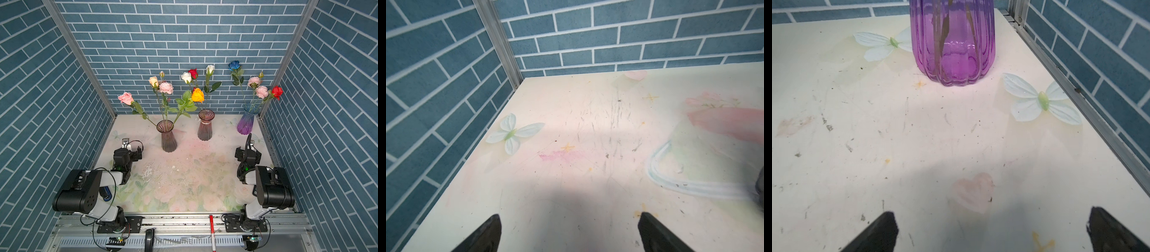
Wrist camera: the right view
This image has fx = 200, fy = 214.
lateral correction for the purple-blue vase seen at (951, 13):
Left
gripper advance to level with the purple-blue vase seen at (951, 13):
17.4 centimeters
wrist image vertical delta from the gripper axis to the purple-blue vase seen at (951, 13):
Up: 7.5 centimeters
